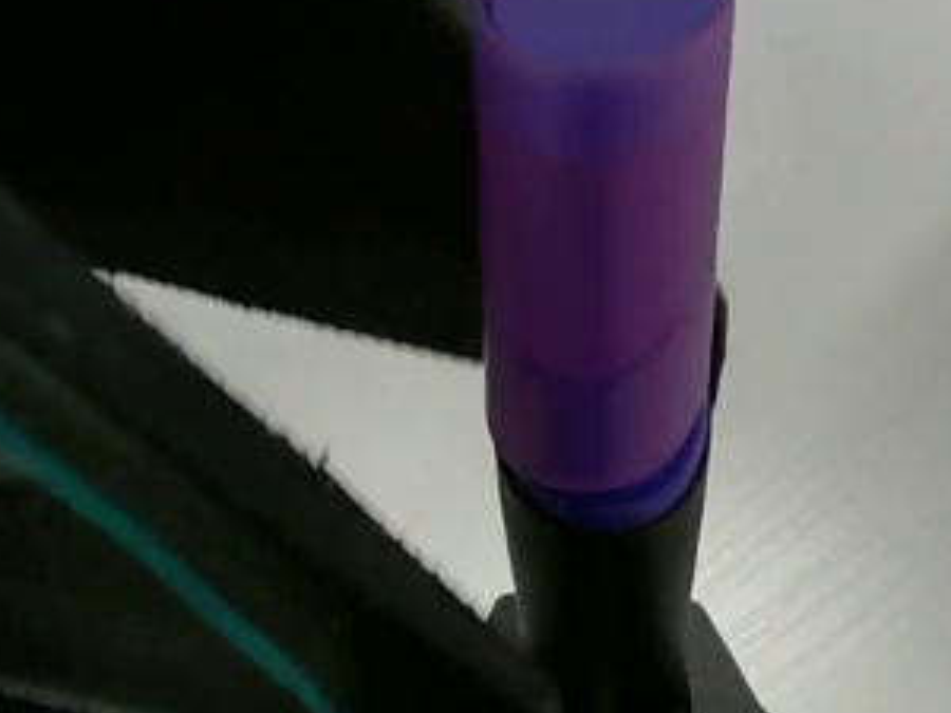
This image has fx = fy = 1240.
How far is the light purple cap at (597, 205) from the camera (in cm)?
7.3
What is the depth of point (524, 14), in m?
0.067
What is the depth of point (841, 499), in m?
0.261
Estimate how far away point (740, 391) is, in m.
0.275
